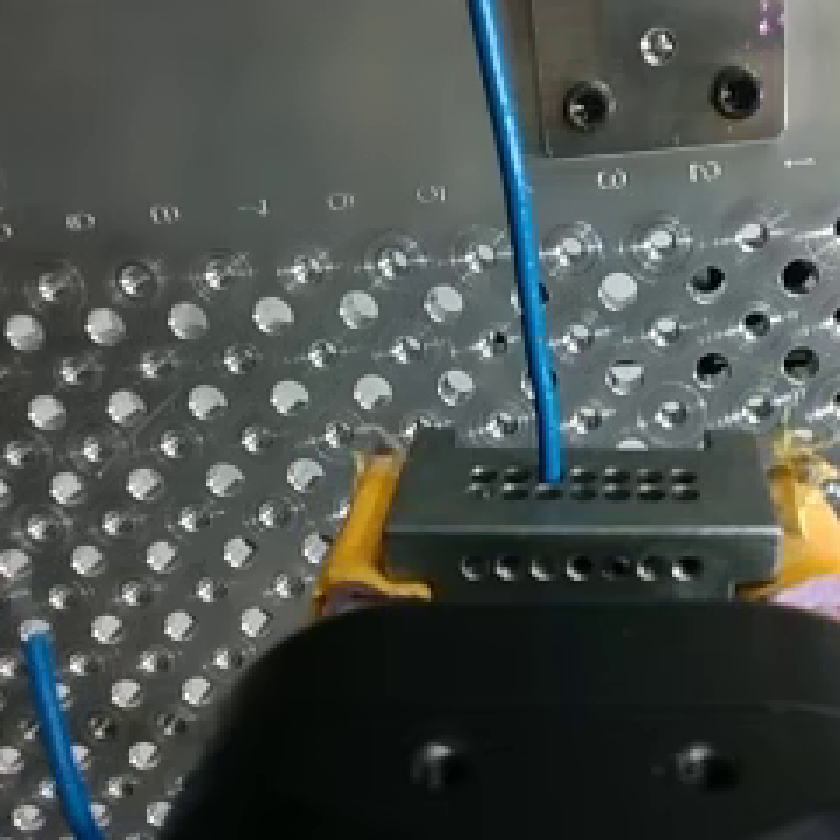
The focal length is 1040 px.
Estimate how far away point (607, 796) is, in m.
0.068
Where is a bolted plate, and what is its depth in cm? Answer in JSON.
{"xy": [656, 68], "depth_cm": 21.5}
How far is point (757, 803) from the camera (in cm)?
6.7
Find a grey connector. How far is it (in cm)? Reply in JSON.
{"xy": [575, 526], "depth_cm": 11.2}
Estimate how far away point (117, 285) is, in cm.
24.3
